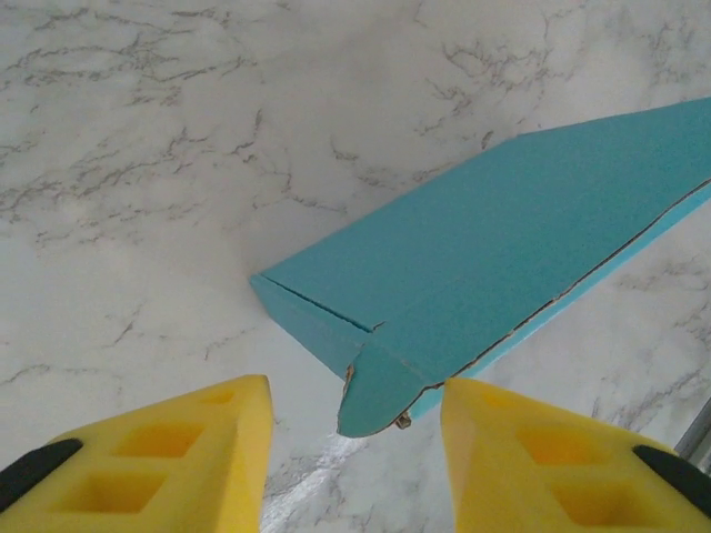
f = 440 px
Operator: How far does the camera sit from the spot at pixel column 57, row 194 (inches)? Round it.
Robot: 8 inches, roughly.
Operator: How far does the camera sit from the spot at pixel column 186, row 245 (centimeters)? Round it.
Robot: The spot at pixel column 186, row 245 sits about 22 centimeters away.
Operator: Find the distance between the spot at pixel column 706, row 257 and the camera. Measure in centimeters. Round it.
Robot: That's 38 centimeters.
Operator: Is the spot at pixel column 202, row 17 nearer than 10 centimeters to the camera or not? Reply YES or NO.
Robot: NO
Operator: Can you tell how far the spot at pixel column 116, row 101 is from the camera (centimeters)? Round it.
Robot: 20 centimeters or so.
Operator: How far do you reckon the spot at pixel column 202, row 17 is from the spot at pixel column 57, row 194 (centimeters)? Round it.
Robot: Roughly 11 centimeters in a straight line.
